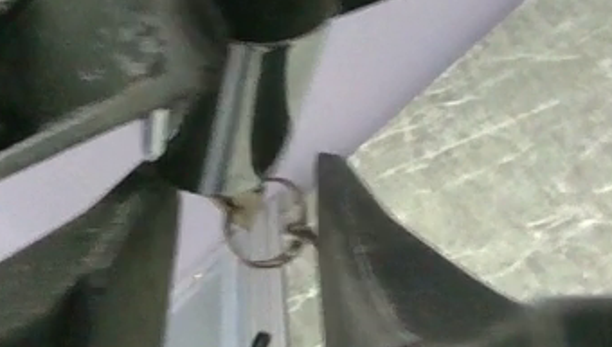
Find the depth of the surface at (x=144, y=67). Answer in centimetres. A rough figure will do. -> about 10 centimetres
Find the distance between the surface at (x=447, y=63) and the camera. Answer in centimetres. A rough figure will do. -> about 75 centimetres
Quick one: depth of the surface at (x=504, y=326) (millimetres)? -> about 35 millimetres
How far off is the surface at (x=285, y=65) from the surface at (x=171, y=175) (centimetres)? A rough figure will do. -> about 3 centimetres
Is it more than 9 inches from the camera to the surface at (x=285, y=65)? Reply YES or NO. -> NO
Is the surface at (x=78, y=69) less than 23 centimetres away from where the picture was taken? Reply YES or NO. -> YES
